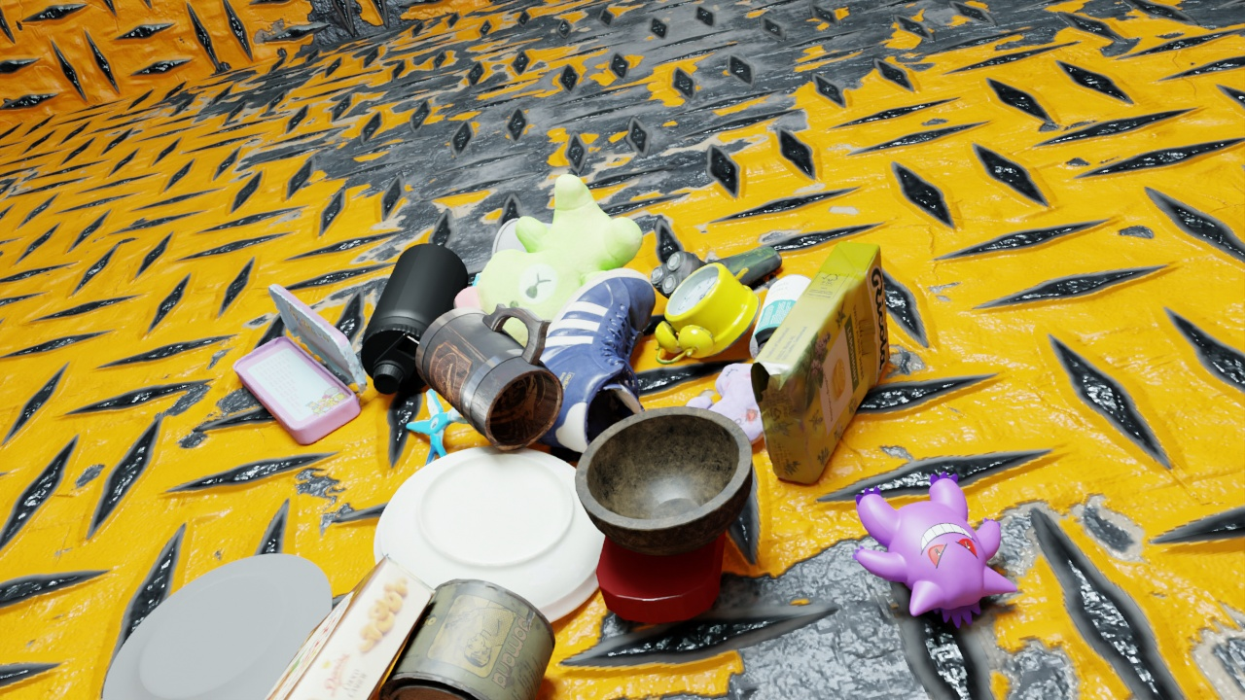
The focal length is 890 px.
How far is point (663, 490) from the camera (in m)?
0.59
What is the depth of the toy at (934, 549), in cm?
57.9
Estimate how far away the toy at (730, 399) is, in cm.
76.9
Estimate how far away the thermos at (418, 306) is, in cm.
96.3
